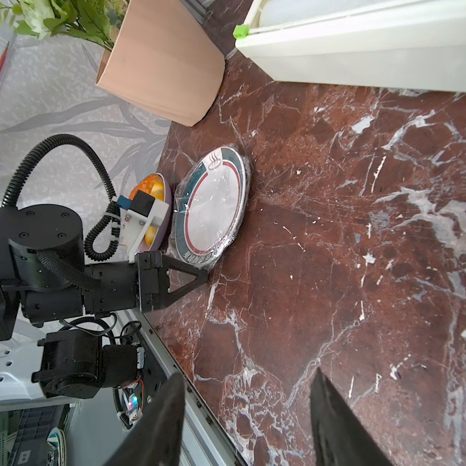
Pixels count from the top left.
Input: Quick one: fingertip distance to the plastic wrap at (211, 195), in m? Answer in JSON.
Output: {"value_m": 0.358}
